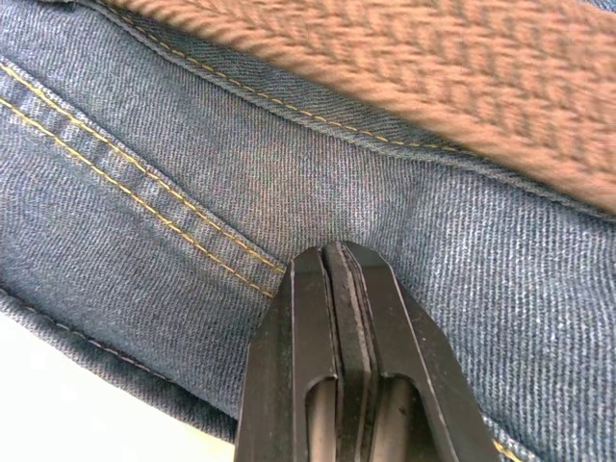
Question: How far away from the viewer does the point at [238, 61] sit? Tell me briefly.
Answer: The camera is separated from the point at [238, 61] by 9.9 cm.

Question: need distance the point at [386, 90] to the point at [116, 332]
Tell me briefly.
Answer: A string stretched from the point at [386, 90] to the point at [116, 332] would measure 8.4 cm.

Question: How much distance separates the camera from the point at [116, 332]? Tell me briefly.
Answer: The camera sees the point at [116, 332] at a depth of 8.9 cm.

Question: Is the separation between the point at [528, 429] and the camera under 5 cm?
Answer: no

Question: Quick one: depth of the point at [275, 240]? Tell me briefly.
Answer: The distance from the camera to the point at [275, 240] is 9.8 cm.

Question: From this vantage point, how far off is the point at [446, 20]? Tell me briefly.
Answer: The point at [446, 20] appears at a camera distance of 7.6 cm.

